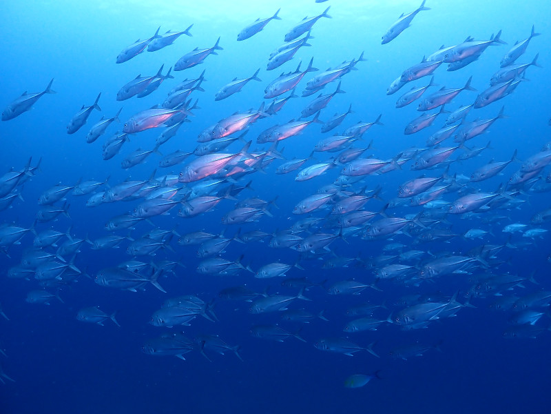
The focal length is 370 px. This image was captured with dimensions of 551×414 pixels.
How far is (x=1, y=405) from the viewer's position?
10.5 m

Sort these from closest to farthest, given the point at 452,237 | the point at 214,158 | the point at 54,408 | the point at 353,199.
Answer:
the point at 214,158 → the point at 353,199 → the point at 452,237 → the point at 54,408

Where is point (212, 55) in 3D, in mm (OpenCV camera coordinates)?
(-5895, -14140, 34469)

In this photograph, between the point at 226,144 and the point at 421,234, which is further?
the point at 421,234

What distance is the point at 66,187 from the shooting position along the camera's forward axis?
6770 millimetres

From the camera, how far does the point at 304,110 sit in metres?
6.82

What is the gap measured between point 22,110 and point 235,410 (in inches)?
373

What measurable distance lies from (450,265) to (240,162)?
3.70 metres

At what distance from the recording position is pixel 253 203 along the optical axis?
6.69 metres

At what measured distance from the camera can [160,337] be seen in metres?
6.27

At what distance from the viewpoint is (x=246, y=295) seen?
6.77 metres

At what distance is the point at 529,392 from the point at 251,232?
12895 millimetres

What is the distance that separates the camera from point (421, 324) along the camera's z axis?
22.0ft

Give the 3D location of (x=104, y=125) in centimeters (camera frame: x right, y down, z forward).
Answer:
(-289, -138, 622)

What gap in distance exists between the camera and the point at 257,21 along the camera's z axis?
6285 mm

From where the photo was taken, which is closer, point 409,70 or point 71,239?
point 409,70

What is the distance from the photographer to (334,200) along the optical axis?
23.9 feet

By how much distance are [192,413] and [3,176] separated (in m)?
7.99

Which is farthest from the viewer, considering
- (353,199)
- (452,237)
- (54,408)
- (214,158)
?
(54,408)

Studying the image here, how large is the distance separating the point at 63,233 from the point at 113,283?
6.44 feet

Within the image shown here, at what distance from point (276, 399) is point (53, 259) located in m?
7.99

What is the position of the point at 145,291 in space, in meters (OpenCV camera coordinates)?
(-5.82, 3.78, 16.53)

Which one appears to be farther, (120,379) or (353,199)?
(120,379)
